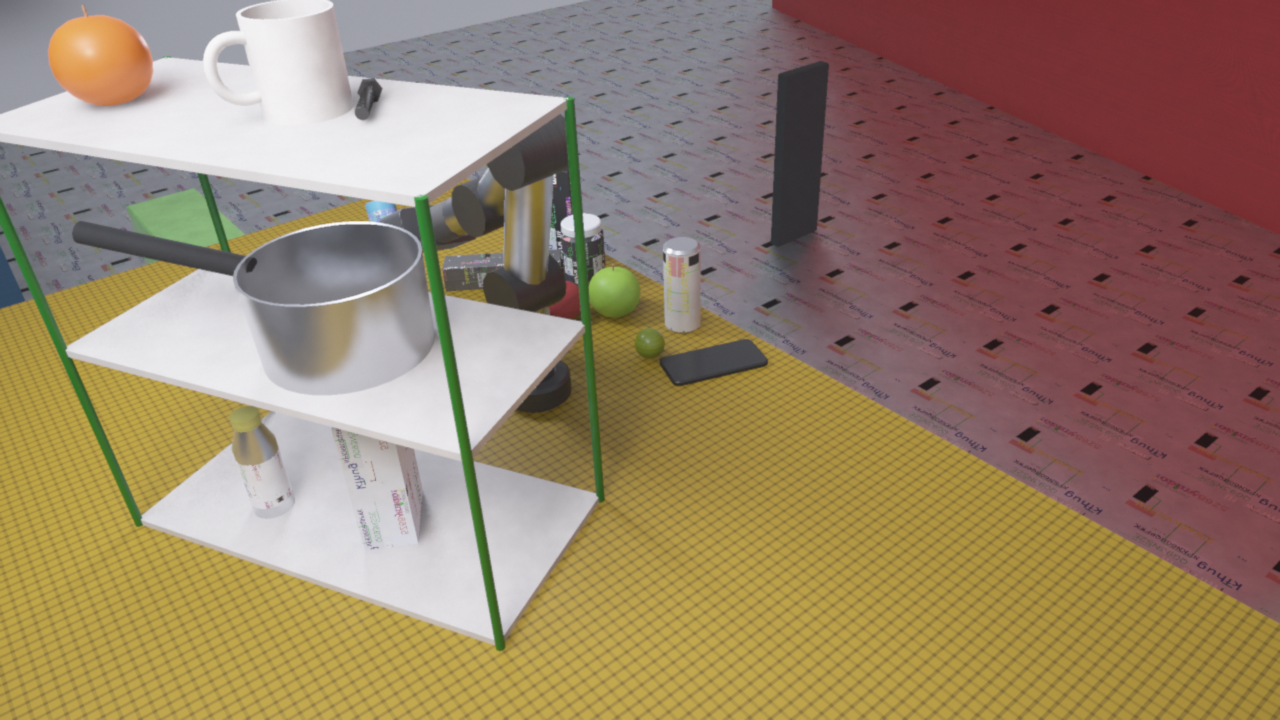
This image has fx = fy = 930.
What's the camera depth reading for point <430, 475>? Measure in cm.
=> 110.8 cm.
What is the distance between the camera and the bolt at <367, 97>? Measure in cm.
=> 79.4 cm.
Let me check the distance from the bottle at <260, 464> to the ball at <649, 343>. Measure in cm.
=> 52.4 cm.
What's the spatial distance between the phone at <713, 362> and point <532, 549>? Measure in cm.
=> 41.2 cm.
Which is at a greater distance from the camera, the phone at <713, 362> or point <729, 31>?
=> Point <729, 31>.
Tell me the distance from the viewpoint to the ball at <649, 343>. Measure in cm.
=> 128.9 cm.
How far is it from point <417, 512> over to the bolt at <367, 97>? Measure in cm.
=> 45.6 cm.
What distance is the bottle at <260, 464> from the camera at? Measure in cm.
=> 101.5 cm.
